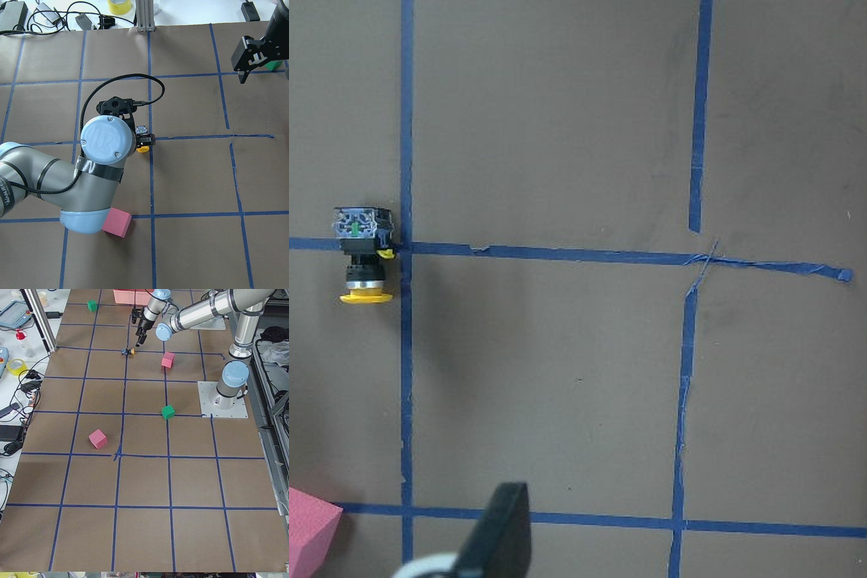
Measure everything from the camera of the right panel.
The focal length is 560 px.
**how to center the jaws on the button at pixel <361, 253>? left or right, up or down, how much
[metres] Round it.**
left by 0.25 m, up by 0.06 m

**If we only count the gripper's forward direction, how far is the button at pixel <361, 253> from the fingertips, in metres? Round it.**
roughly 0.29 m

